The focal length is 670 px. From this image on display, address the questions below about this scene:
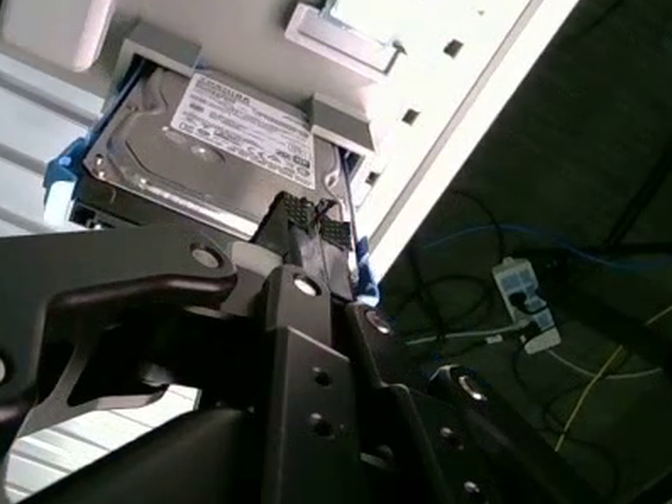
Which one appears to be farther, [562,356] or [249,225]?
[562,356]

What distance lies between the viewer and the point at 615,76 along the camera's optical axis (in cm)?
120.4

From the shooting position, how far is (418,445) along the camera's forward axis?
92mm

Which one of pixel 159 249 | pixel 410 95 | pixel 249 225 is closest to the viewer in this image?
pixel 159 249

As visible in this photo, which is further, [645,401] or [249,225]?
[645,401]

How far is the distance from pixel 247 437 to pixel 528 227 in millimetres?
1318

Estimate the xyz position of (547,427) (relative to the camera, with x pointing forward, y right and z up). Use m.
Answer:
(1.602, 0.489, -0.410)

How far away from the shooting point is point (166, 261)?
104mm

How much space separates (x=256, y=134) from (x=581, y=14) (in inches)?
40.28

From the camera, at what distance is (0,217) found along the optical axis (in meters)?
0.380

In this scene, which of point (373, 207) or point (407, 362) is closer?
point (407, 362)

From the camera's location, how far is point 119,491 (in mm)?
67

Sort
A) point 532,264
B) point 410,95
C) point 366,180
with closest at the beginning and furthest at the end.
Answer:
point 410,95, point 366,180, point 532,264

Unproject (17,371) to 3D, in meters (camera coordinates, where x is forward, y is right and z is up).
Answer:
(0.069, -0.035, -0.013)

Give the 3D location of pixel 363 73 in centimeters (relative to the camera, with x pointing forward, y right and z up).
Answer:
(33.5, 1.2, 8.7)

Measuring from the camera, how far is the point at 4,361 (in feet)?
0.227

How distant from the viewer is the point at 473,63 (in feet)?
1.161

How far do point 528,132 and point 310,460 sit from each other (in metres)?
1.245

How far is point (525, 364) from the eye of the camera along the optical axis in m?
1.510

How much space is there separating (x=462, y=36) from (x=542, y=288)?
1.123 meters

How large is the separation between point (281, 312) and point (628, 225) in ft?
4.358

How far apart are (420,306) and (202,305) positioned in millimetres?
1341

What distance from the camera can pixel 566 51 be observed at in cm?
118.1
